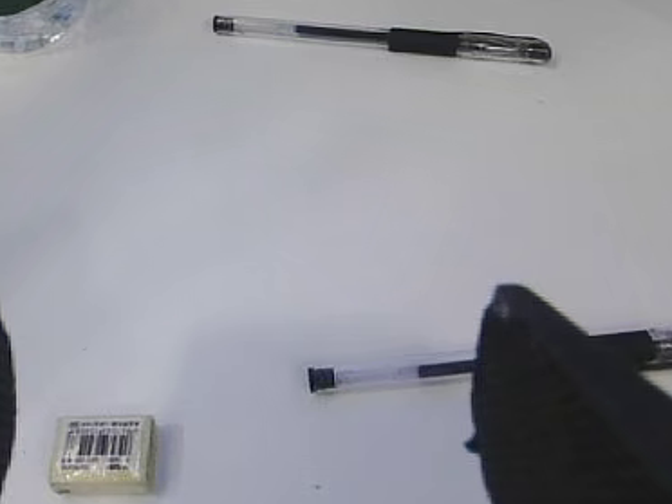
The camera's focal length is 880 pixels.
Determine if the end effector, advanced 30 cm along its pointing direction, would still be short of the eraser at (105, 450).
no

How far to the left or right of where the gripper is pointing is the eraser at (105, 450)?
left: 4.0 cm

